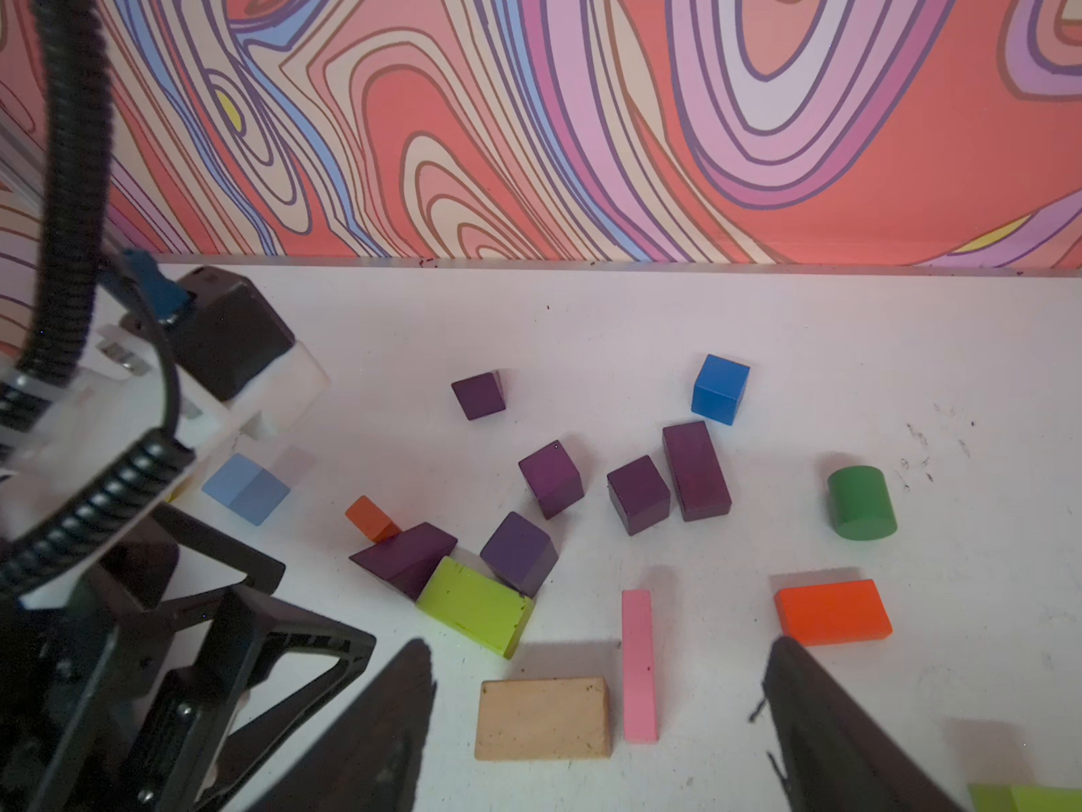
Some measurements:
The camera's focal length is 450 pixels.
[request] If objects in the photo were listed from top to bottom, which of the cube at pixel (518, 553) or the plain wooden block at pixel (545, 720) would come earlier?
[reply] the cube
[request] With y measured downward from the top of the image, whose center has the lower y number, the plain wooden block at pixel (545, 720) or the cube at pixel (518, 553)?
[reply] the cube
